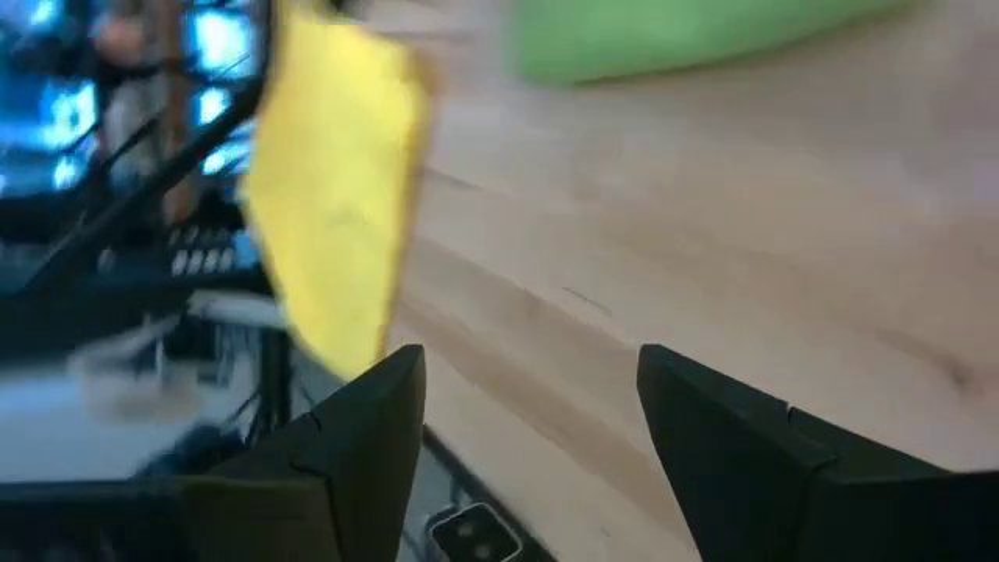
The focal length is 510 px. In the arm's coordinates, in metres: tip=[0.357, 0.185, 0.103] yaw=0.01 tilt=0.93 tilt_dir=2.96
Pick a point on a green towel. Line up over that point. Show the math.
Green towel: at (587, 39)
Going straight down, the gripper lands at: (787, 293)
Error right in the image ≈ -0.099 m
Error up in the image ≈ 0.102 m
Image right, in the arm's axes = (cos(yaw), sin(yaw)) = (cos(0.01), sin(0.01)) = (1.000, 0.010)
Image up, in the arm's axes = (-sin(yaw), cos(yaw)) = (-0.010, 1.000)
Move = error right × image right + error up × image up = -0.099 × (1.000, 0.010) + 0.102 × (-0.010, 1.000) = (-0.100, 0.101) m
New position = tip + move = (0.357, 0.185) + (-0.100, 0.101) = (0.257, 0.286) m
Distance to move = √((-0.100)² + 0.101²) = 0.142 m
Already lined up (within 0.02 m)? 0.142 ≥ 0.02, so no
